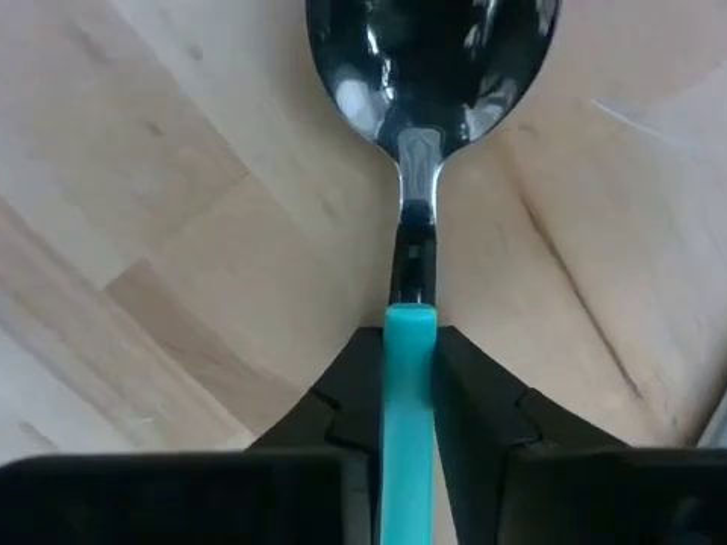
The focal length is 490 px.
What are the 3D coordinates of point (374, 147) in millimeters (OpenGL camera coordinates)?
(2, 23, -91)

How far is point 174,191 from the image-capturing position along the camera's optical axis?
0.314ft

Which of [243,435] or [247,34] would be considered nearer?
[247,34]

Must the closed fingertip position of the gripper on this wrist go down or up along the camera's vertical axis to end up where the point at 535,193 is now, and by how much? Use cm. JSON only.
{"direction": "up", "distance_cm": 3.3}

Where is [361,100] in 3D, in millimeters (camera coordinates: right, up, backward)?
(0, 29, -83)

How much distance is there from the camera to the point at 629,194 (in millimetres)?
94

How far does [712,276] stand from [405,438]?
0.072m

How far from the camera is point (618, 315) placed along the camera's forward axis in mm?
106

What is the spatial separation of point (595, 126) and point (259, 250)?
68 millimetres

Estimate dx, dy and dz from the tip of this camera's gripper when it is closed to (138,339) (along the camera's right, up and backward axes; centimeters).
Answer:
(-6.2, 0.3, -0.1)

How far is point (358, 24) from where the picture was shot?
79 mm

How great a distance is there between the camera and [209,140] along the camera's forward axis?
0.091m

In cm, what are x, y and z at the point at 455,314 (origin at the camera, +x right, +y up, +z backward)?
(2.0, -0.9, -10.6)

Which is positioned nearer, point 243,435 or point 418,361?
point 418,361

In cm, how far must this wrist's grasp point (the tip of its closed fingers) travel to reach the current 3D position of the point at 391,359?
1.6

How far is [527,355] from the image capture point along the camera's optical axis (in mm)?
110

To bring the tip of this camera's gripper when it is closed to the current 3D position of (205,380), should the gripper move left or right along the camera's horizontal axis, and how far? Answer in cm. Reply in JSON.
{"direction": "left", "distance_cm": 4.9}

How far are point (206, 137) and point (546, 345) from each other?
83mm

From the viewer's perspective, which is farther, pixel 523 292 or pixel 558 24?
pixel 523 292

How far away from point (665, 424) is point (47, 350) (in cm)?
14.7

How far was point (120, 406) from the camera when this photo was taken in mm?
119

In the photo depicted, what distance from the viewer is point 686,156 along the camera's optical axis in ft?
0.298

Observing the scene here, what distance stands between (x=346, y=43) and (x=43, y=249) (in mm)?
74

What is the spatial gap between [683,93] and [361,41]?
0.058 metres

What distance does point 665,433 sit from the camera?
4.69 inches
